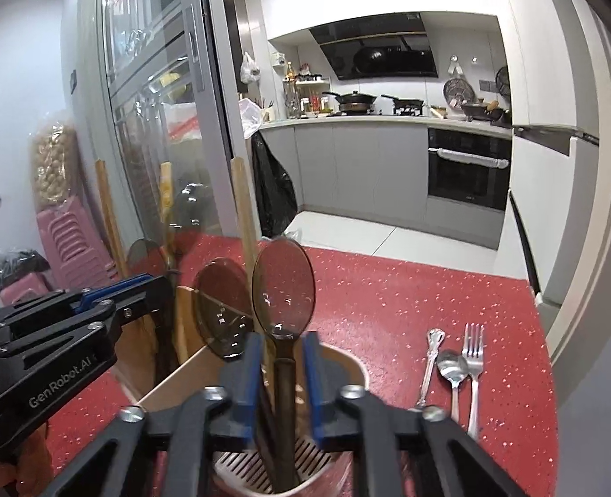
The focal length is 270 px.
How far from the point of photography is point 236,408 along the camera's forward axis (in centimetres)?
6.8

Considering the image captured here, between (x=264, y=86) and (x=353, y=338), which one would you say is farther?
(x=264, y=86)

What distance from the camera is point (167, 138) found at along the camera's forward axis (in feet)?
2.267

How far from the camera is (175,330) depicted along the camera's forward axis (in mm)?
167

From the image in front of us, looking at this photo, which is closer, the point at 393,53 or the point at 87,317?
the point at 87,317

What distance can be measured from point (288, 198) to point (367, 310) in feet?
2.403

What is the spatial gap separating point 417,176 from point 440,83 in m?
0.888

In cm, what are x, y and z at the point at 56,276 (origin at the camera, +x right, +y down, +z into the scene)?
(-133.6, 11.6, 100.2)

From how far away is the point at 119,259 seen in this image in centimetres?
15.7

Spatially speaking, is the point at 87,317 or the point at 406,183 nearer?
the point at 87,317

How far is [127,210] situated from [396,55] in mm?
2185

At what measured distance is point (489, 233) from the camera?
1515mm

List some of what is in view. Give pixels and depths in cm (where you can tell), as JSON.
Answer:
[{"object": "pink slotted utensil holder", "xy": [331, 483]}, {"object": "dark translucent brown spoon", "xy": [282, 287], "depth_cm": 13.2}, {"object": "steel fork", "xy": [473, 363], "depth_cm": 23.2}, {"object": "red speckled counter", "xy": [398, 306], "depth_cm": 34.4}]

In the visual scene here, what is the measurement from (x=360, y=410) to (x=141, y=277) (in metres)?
0.153

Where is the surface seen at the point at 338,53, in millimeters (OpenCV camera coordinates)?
(321, -1676, 1887)

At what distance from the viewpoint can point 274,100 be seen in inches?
86.44

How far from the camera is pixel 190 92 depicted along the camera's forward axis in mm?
558

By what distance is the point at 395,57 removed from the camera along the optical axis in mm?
1727
